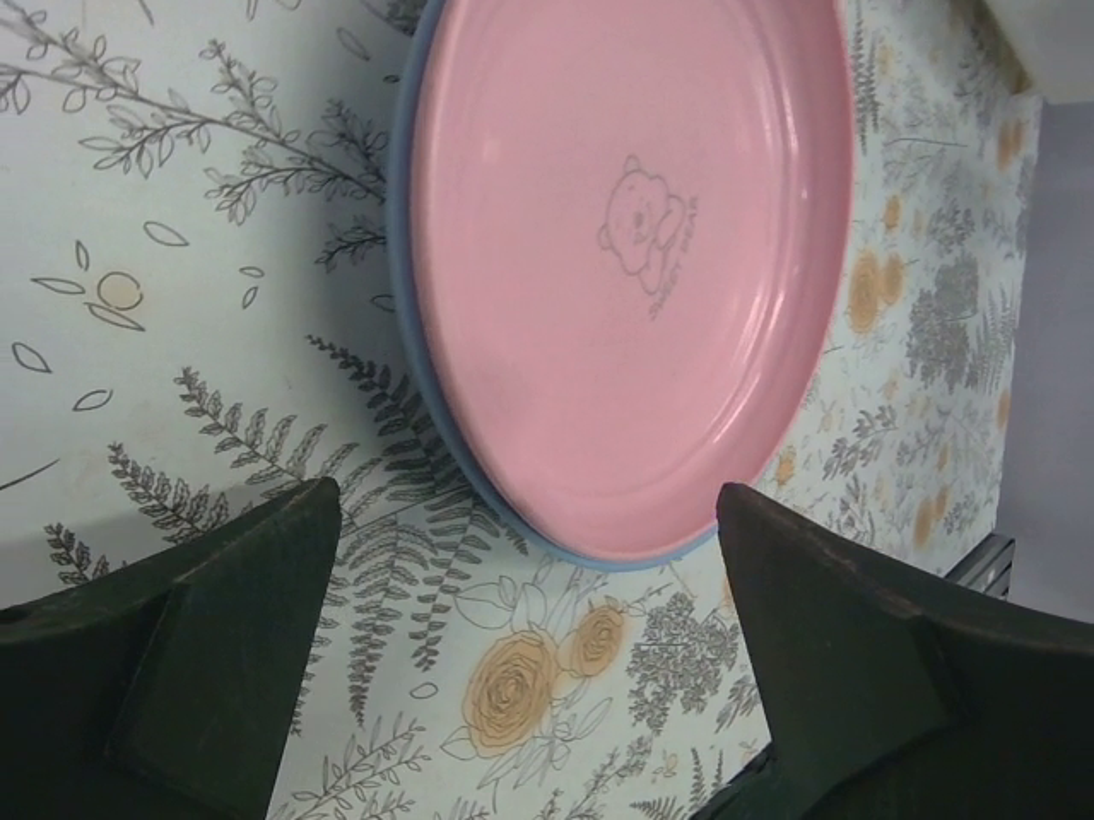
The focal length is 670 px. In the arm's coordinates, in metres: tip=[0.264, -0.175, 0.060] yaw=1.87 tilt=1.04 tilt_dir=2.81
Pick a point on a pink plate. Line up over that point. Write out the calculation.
Pink plate: pixel (633, 175)
Where the gripper would land: (502, 491)
Offset right in the image ≈ 0.064 m
Offset up in the image ≈ 0.084 m
Image right, in the arm's axes = (cos(yaw), sin(yaw)) = (cos(1.87), sin(1.87)) = (-0.295, 0.956)
Image up, in the arm's axes = (-sin(yaw), cos(yaw)) = (-0.956, -0.295)
Move = offset right × image right + offset up × image up = 0.064 × (-0.295, 0.956) + 0.084 × (-0.956, -0.295) = (-0.099, 0.036) m
New position = tip + move = (0.264, -0.175) + (-0.099, 0.036) = (0.165, -0.139) m
Distance to move = √((-0.099)² + 0.036²) = 0.105 m
Lined up already (within 0.02 m)? 0.105 ≥ 0.02, so no
